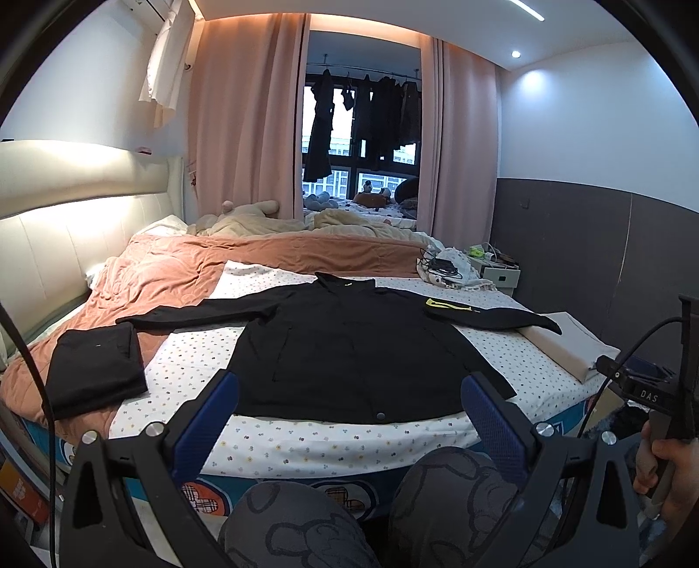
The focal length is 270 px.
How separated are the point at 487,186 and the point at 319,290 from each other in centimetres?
199.5

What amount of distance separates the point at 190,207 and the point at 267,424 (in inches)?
77.83

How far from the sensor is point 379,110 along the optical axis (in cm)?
217.9

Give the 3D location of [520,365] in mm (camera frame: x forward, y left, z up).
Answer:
(577, -447, -178)

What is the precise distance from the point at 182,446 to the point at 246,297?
2.812 ft

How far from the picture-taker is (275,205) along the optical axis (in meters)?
1.867

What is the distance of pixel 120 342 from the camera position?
0.456 meters

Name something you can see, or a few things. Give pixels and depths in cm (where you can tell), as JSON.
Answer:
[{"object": "orange quilt", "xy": [175, 271], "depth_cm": 92.3}, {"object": "large black jacket", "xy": [350, 354], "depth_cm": 60.8}, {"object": "folded beige sheet", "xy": [568, 345], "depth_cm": 57.6}, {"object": "folded black garment", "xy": [94, 372]}]

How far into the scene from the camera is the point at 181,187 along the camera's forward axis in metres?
1.665

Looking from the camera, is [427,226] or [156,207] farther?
[427,226]

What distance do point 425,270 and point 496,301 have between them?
403 mm

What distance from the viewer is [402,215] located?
2477 millimetres

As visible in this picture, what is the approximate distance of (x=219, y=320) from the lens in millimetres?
702

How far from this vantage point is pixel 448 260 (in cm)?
130.0

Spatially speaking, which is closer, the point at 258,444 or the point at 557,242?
the point at 258,444

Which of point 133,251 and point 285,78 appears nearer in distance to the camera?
point 133,251

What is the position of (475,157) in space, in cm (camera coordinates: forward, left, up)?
(194.3, -112.5, 120.4)

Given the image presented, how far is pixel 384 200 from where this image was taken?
2.723 metres
